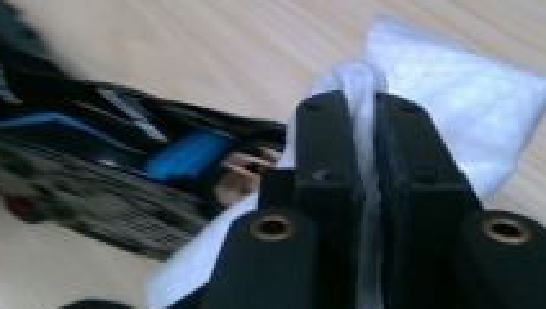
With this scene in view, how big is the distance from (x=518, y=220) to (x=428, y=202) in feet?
0.036

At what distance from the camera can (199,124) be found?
135mm

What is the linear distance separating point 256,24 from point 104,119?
11.8cm

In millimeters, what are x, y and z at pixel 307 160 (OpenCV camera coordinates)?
(5, 1, 78)

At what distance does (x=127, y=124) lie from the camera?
5.61 inches

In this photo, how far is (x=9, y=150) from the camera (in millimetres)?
147

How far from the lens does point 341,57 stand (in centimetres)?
23.1

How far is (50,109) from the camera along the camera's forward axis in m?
0.143

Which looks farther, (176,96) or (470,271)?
(176,96)

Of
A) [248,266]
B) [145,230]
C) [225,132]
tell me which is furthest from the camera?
[145,230]

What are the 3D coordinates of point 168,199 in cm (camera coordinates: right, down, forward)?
(-2.4, 1.0, 13.5)

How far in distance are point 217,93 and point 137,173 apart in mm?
91

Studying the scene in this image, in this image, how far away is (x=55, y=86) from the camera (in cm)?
14.6

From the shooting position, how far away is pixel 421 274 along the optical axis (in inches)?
2.95

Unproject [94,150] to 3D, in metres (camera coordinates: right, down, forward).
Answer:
(-0.044, -0.001, 0.141)

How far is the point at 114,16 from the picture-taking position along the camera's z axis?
0.252 m

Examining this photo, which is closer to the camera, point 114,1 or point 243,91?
point 243,91

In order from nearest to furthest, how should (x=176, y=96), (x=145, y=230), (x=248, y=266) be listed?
(x=248, y=266) → (x=145, y=230) → (x=176, y=96)

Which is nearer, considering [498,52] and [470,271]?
[470,271]

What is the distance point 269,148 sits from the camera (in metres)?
0.132

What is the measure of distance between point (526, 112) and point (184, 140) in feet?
0.250

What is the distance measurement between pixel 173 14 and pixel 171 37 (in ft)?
0.051

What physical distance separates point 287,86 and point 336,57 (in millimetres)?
26
